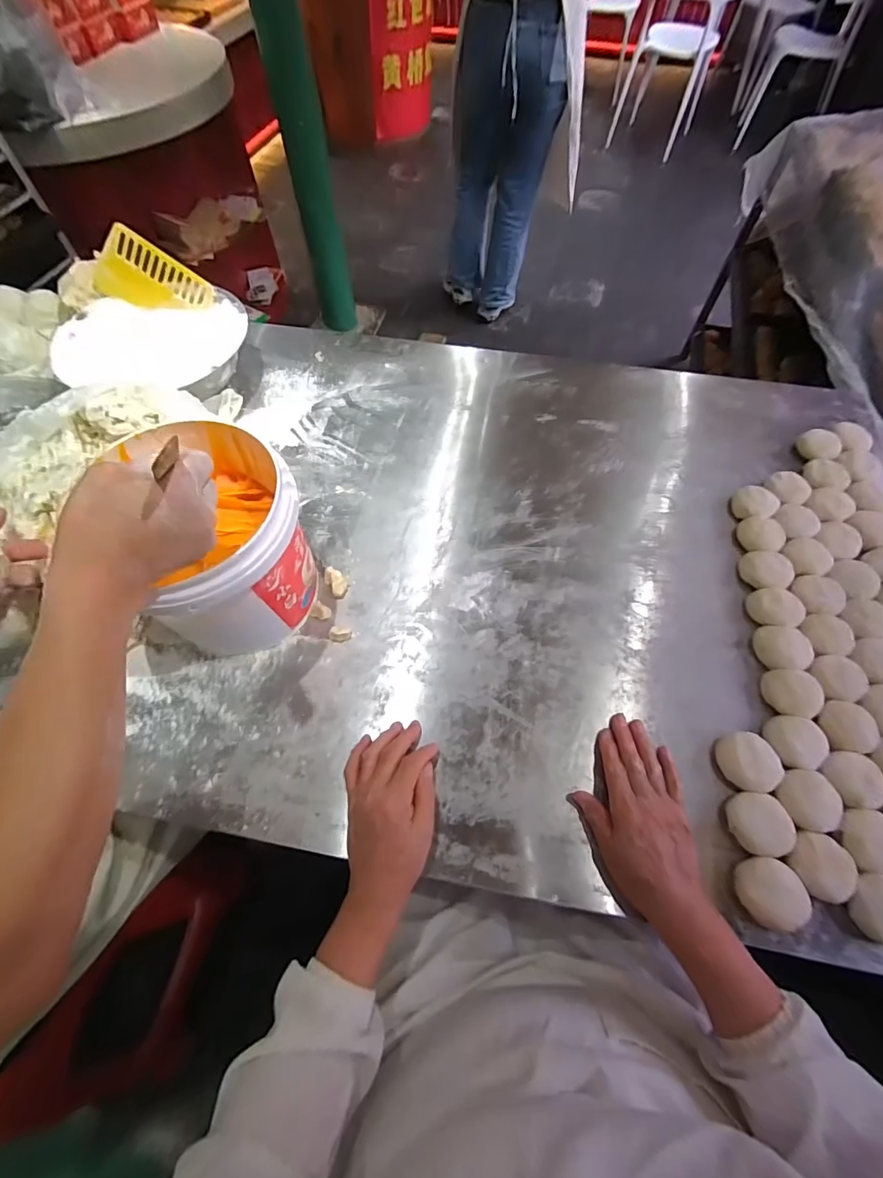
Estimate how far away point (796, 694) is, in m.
0.504
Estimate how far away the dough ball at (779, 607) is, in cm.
56.5
